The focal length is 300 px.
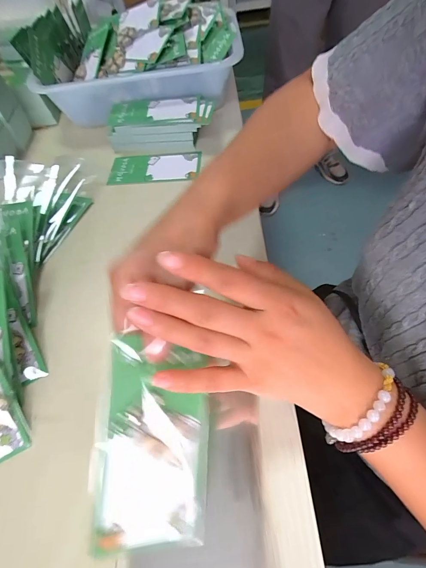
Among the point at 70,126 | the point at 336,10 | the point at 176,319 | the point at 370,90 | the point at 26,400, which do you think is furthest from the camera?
the point at 336,10

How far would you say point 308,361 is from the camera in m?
0.19

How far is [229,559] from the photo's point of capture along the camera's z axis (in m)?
0.21

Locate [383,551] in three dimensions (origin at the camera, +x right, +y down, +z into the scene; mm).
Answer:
(210, 331, 375)

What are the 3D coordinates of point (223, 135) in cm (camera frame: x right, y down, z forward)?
(1.7, -23.1, 47.0)

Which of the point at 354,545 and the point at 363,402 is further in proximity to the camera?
the point at 354,545

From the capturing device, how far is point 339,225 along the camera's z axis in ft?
3.79

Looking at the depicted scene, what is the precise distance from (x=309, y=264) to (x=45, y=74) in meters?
1.01

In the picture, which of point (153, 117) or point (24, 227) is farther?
point (153, 117)

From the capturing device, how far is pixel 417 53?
7.96 inches

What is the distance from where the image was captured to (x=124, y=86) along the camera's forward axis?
1.445 feet

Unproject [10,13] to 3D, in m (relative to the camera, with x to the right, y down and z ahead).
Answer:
(-0.447, -0.597, 0.670)

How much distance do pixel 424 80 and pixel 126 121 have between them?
0.37 meters

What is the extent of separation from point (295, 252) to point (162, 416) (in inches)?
42.36

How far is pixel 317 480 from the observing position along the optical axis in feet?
1.38

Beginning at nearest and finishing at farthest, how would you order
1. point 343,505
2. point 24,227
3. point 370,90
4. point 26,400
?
point 370,90 → point 26,400 → point 24,227 → point 343,505

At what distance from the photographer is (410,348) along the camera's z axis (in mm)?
242

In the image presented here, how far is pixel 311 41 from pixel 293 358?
114.8cm

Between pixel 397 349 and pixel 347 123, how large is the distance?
0.675 ft

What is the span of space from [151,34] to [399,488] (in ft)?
1.99

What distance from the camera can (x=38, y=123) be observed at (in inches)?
21.33

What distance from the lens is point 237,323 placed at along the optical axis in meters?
0.18

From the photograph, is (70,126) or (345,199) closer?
(70,126)
